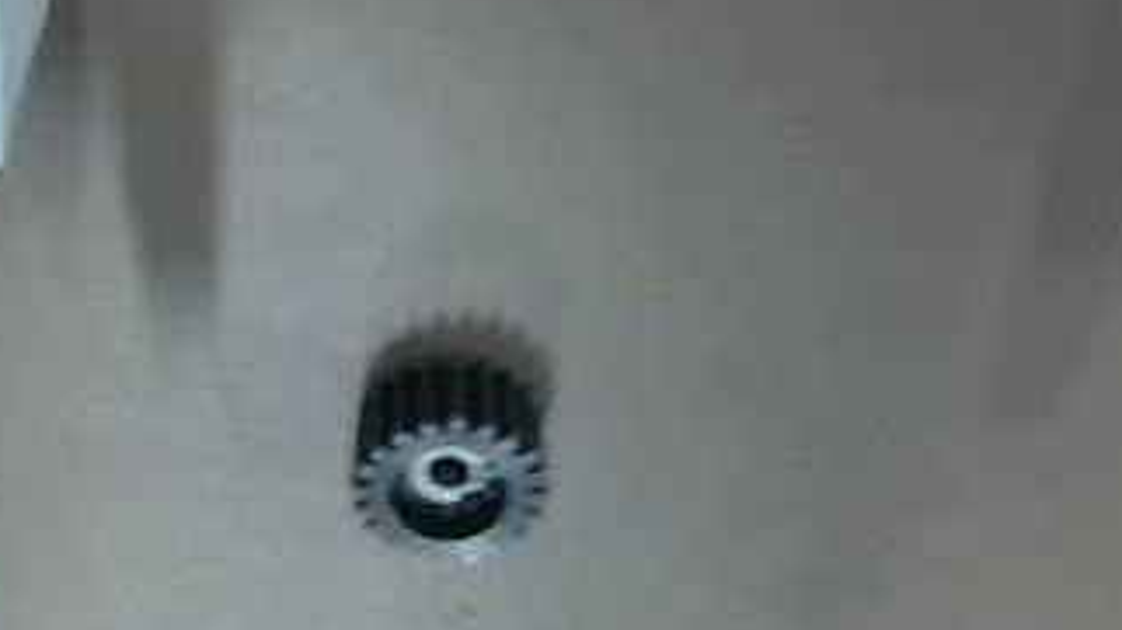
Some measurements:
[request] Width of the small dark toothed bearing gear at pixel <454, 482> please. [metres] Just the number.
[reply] 0.020
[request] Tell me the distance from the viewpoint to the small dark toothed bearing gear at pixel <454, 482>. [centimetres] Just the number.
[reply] 17.7
